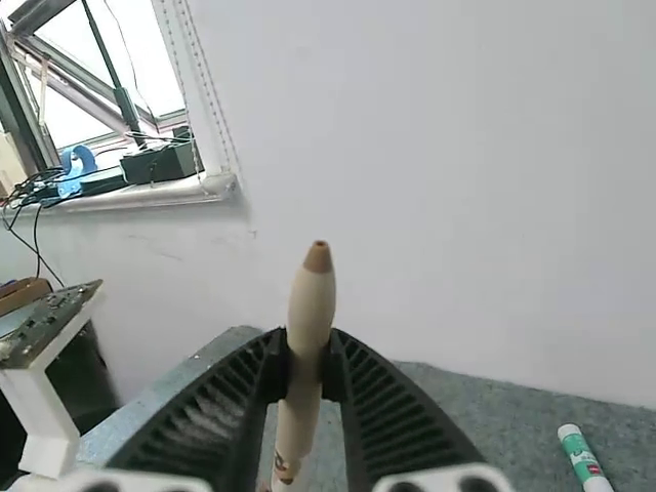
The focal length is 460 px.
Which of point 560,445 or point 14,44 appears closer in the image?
point 560,445

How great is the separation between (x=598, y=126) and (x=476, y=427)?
333 mm

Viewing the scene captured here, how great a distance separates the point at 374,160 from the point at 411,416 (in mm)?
458

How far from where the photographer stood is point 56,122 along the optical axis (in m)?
1.308

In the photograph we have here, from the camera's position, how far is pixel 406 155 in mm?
503

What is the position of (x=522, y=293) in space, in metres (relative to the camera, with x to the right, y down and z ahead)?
(0.199, 0.050, 0.499)

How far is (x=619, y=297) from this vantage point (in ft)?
1.474

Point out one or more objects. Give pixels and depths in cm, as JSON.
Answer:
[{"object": "glue stick", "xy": [579, 453], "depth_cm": 44.3}]

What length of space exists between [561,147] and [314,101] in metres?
0.275

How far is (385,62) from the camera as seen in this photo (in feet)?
1.564

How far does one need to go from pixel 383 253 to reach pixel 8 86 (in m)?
1.141

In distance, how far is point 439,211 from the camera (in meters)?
0.507

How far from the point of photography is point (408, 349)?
630mm

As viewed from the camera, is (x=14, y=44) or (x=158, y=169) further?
(x=14, y=44)

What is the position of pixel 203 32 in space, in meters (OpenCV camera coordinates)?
(-0.172, -0.276, 0.597)

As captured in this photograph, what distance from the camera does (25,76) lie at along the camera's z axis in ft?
4.015

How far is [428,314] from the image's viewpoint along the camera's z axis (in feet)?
1.905

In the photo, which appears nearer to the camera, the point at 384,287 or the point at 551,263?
the point at 551,263
